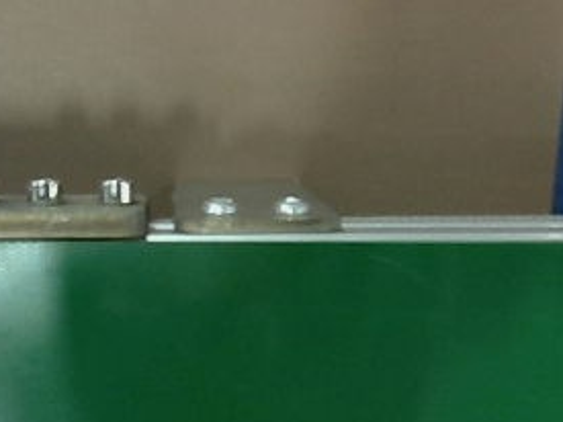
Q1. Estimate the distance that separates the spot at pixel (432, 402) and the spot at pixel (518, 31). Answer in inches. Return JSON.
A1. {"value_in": 4.3}

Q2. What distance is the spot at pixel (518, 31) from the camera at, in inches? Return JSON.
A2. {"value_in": 10.3}

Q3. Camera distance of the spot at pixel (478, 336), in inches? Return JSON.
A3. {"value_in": 7.8}

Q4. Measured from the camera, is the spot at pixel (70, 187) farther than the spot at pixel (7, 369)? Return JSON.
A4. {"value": true}

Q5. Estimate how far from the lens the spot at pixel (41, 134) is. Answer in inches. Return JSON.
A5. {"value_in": 9.9}

